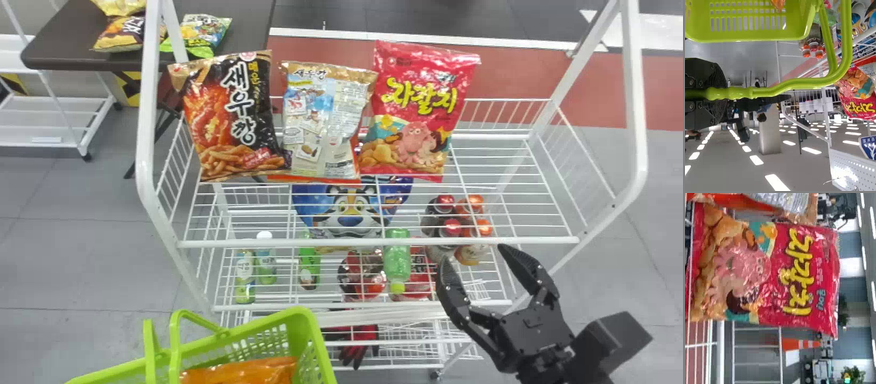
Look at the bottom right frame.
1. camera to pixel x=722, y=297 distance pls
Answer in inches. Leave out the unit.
15.4
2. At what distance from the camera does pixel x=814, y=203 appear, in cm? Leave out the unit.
45.7
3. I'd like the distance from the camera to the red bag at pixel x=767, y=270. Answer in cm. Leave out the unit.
40.7
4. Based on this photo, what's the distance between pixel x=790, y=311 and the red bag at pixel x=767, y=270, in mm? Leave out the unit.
65
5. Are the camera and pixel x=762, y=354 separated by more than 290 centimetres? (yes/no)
Yes
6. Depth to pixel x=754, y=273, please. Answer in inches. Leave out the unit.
15.7
